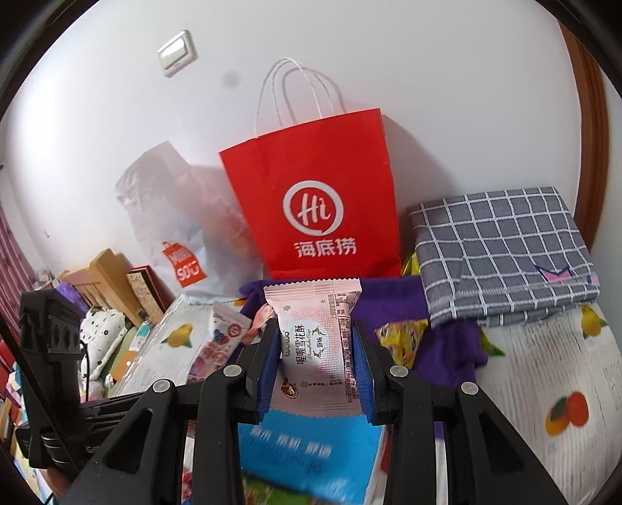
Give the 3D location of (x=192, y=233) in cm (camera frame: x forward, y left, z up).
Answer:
(35.4, 20.3, 5.1)

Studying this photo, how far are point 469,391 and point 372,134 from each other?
27.4 cm

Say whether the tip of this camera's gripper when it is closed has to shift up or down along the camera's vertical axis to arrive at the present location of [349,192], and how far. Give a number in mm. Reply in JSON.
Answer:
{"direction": "up", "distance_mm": 130}

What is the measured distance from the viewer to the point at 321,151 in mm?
274

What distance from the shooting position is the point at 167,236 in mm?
358

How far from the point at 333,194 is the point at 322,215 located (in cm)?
3.6

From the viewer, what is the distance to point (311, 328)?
113 mm

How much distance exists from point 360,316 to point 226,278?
0.244m

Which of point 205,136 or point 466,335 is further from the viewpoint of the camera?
point 205,136

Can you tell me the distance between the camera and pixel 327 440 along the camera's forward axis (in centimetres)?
16.3

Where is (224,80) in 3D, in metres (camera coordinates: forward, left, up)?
(0.314, 0.165, 0.332)

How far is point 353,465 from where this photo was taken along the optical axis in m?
0.139

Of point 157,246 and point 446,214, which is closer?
point 446,214

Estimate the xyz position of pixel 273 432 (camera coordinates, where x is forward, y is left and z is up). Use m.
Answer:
(0.177, 0.038, -0.153)

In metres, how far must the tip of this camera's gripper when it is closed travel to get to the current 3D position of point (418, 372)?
0.189

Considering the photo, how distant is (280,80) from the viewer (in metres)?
0.307

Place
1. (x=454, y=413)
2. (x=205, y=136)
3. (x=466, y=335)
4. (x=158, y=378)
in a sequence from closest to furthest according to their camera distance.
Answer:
(x=454, y=413) → (x=466, y=335) → (x=158, y=378) → (x=205, y=136)

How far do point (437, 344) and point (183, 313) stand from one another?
488 millimetres

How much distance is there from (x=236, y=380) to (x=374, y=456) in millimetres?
153

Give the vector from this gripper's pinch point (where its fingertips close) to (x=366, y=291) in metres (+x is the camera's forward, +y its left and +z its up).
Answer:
(0.230, -0.076, -0.004)

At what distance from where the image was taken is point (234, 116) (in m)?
0.359

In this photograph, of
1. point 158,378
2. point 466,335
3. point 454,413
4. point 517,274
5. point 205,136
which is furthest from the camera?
point 205,136

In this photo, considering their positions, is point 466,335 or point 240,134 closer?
point 466,335

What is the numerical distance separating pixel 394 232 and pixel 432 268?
7.4 centimetres

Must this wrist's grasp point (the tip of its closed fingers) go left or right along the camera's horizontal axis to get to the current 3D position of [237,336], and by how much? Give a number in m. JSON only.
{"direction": "left", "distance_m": 0.070}

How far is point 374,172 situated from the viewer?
0.278 m

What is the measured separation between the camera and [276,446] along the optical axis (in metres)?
0.165
